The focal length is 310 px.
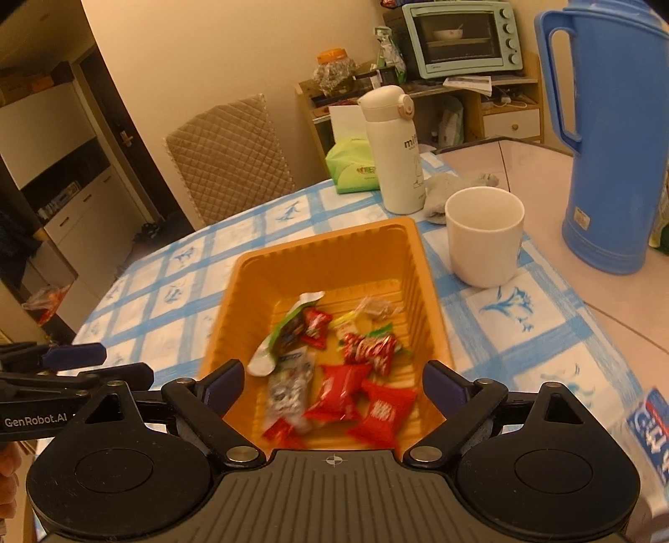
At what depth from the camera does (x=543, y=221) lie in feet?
1.173

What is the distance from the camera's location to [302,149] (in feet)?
4.236

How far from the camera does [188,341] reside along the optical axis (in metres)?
0.396

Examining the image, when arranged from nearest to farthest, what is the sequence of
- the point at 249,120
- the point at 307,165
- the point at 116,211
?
the point at 249,120
the point at 307,165
the point at 116,211

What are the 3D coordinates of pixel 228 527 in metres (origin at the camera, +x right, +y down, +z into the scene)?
(-0.017, 0.038, 0.037)

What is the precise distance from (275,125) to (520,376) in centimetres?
131.2

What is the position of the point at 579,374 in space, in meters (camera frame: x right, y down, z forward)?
(0.220, 0.077, 0.209)

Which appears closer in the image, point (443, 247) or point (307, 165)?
point (443, 247)

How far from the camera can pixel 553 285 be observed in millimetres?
283

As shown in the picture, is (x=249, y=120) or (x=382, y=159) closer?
(x=382, y=159)

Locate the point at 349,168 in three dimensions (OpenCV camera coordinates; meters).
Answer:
(0.026, -0.204, 0.505)

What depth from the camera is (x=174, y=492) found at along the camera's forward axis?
42 millimetres

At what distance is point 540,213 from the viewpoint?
371 millimetres

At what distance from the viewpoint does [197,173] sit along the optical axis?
1090 mm

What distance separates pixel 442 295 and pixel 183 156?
1128 millimetres

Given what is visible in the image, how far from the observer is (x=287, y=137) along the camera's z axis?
1.244m

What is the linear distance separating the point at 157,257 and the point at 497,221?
66.1cm

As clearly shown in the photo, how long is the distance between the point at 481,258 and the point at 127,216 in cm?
319.3

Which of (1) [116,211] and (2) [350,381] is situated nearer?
(2) [350,381]

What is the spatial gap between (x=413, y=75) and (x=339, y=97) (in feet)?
0.952

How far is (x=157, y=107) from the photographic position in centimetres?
104.3

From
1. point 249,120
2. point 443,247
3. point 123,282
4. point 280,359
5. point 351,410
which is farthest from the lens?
point 249,120

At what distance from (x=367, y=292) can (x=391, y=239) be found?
0.219 ft
